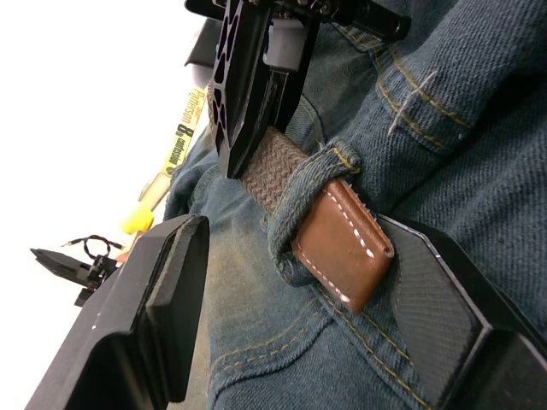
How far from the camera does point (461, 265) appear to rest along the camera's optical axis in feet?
0.227

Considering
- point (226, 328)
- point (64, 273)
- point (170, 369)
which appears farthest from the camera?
point (64, 273)

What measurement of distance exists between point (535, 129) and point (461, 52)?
2.7 centimetres

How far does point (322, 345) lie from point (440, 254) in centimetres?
5.5

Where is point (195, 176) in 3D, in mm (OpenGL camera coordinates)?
(-72, 27, -317)

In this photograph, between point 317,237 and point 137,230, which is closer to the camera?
point 317,237

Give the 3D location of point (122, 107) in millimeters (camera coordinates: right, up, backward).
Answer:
(-360, 238, -806)

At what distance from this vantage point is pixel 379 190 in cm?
10.5

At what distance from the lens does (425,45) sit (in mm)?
100

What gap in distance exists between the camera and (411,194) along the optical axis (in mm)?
107

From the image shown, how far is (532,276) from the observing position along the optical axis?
7.1 cm

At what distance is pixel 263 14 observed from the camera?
131 millimetres

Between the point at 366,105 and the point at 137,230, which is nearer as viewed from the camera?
the point at 366,105

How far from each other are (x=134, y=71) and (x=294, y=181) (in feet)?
2.926

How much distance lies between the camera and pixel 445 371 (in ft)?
0.213

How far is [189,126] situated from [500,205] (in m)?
0.660

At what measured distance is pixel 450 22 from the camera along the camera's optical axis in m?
0.091

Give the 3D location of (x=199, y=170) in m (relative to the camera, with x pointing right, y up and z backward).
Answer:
(-0.068, 0.033, -0.316)

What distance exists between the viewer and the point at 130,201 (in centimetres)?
71.8

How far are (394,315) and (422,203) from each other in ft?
0.115

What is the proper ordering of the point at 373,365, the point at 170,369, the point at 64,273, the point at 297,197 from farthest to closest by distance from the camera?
the point at 64,273, the point at 297,197, the point at 373,365, the point at 170,369

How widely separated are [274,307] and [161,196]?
56.0cm

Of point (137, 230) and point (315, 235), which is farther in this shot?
point (137, 230)
